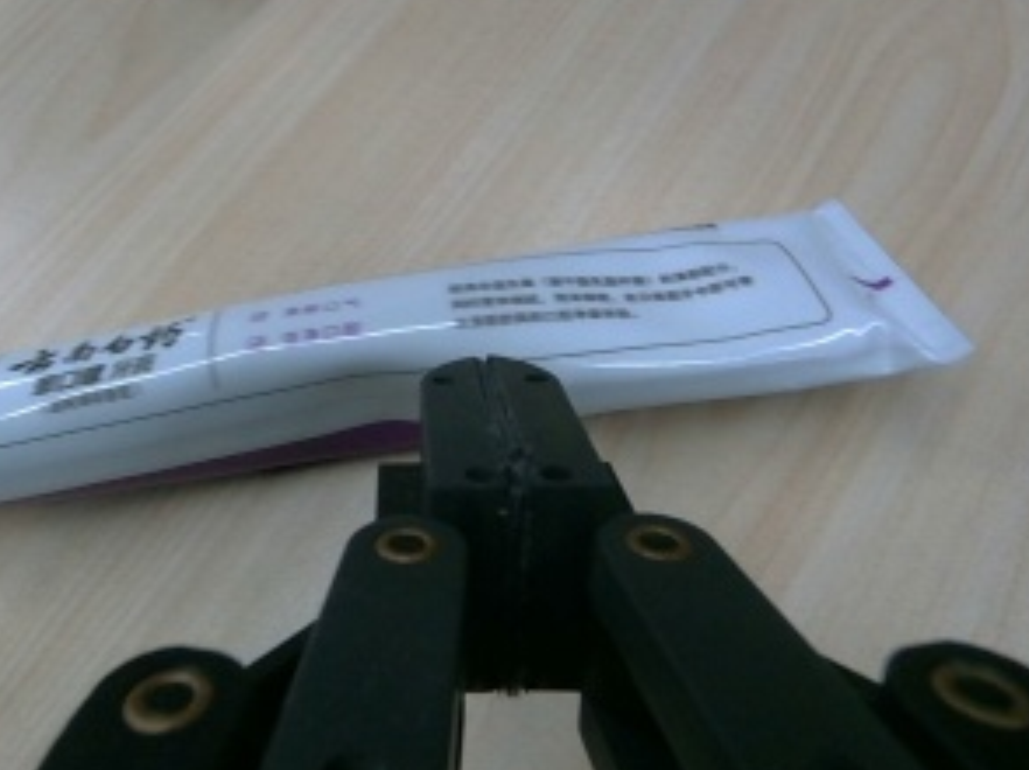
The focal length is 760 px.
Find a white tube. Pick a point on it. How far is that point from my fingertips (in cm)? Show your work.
Where the fingertips would meet: pixel (488, 418), depth ≈ 11.4 cm
White tube: pixel (764, 306), depth ≈ 13.2 cm
Forward = object depth - fingertip depth = 13.2 - 11.4 = 1.8 cm
Right of the fingertips ≈ 5.0 cm
Down from the fingertips ≈ -1.8 cm
Total distance = √(forward² + right² + down²) = √(1.8² + 5.0² + (-1.8)²) = 5.6 cm
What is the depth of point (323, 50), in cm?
20.9
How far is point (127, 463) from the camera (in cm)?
14.2
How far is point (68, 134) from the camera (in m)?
0.213
